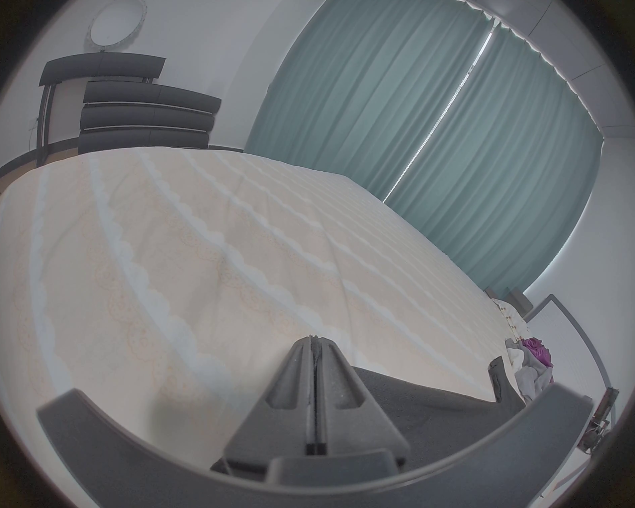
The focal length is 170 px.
Q: Give me the range from the camera to pixel (x=265, y=325). [millimeters] Just the number.
A: 114
Q: Quick check: how far is pixel (x=387, y=103) from pixel (x=274, y=371)? [millimeters] Just the number.
A: 1776
Q: distance from camera to pixel (x=393, y=226)? [millimeters] Just the number.
A: 610
Q: What's the depth to pixel (x=387, y=103)? [millimeters] Just the number.
A: 1100
Q: Identify whichever of pixel (x=287, y=116) and pixel (x=250, y=278) lies farther from the camera.
A: pixel (x=287, y=116)
Q: For this image, determine the depth of pixel (x=274, y=371). [millimeters] Just the number.
A: 93
